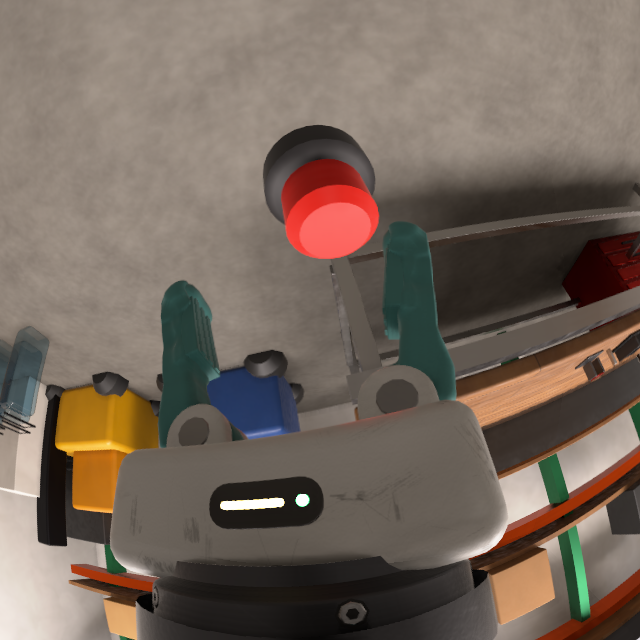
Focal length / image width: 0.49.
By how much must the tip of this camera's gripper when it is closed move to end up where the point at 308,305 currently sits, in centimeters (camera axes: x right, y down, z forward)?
(-5.4, -6.4, 166.9)

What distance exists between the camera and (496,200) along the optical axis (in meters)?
1.32

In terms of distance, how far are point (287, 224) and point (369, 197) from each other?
0.04 meters

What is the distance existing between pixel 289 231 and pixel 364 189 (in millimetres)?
42

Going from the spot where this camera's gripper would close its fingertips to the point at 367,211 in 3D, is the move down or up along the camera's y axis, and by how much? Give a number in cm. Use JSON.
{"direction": "up", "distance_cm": 3.3}

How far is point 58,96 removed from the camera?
574 millimetres

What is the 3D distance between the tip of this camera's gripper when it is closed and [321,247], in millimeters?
42

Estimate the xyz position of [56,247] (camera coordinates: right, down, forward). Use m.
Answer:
(-1.202, -0.331, 1.050)

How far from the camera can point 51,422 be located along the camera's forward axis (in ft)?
6.14

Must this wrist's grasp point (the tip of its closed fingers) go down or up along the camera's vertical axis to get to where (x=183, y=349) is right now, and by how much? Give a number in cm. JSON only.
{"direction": "down", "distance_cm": 2.9}

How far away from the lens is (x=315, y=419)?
3.38 meters

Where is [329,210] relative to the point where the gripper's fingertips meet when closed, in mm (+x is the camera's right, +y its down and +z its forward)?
(16, -31, 17)

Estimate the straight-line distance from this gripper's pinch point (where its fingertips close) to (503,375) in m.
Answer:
0.86

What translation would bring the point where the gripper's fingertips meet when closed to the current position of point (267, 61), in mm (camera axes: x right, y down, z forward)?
(-147, -762, 593)

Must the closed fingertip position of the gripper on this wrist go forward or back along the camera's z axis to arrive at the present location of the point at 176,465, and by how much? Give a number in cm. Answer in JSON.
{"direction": "back", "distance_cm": 7.2}

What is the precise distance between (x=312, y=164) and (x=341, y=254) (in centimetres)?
5.0

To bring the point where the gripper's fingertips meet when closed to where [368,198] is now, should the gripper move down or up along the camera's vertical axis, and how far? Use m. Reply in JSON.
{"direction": "up", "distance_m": 0.039}

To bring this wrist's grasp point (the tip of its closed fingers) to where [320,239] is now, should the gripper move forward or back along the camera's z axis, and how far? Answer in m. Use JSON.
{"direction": "forward", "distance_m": 0.031}

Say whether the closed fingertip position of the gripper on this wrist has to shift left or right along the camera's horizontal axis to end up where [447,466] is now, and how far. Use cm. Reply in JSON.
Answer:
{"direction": "right", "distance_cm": 3.0}

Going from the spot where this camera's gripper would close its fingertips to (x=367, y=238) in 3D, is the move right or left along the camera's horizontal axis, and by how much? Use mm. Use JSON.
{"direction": "right", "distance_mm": 37}
